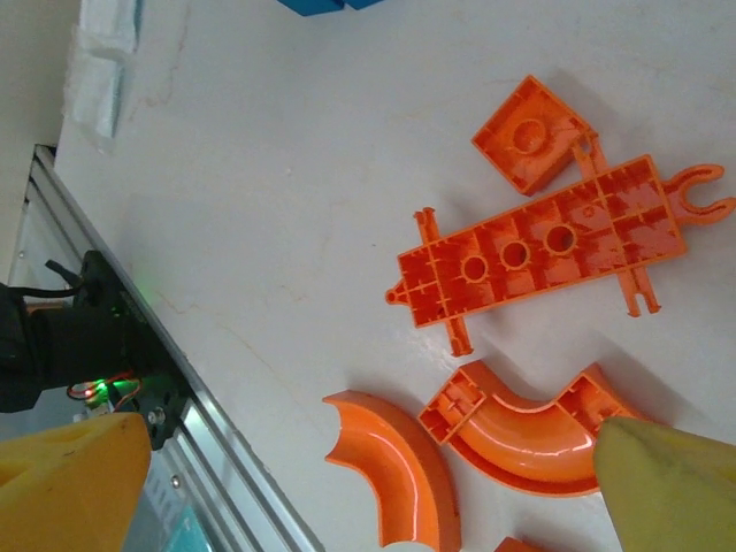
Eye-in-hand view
Input: Before grasping the small square orange brick seen at (530, 135), what lateral and vertical alignment move is needed in inches? Reply in plain English.
Output: Go 2.3 inches right and 1.7 inches up.
Input: Tell me the along-axis distance from the gripper's tips to the small square orange brick seen at (530, 135). Use inches. Reply in plain English.
Output: Approx. 4.2 inches.
